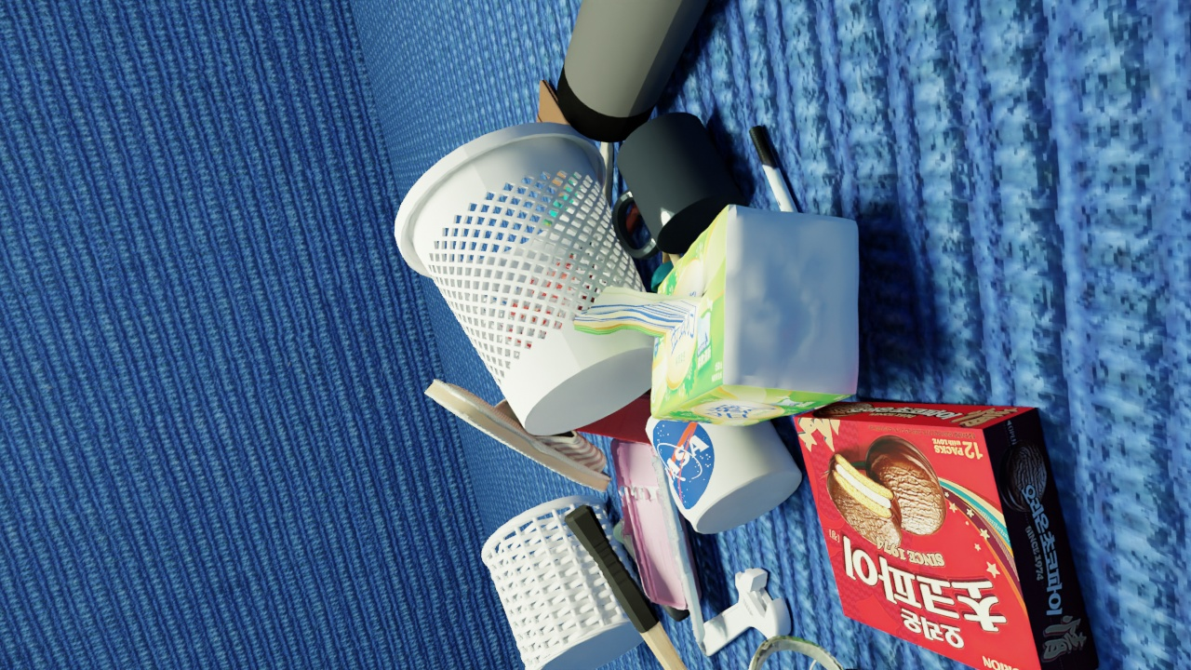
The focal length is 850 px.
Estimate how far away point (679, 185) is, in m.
0.608
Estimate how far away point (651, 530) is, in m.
0.879
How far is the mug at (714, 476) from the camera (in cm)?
67.9
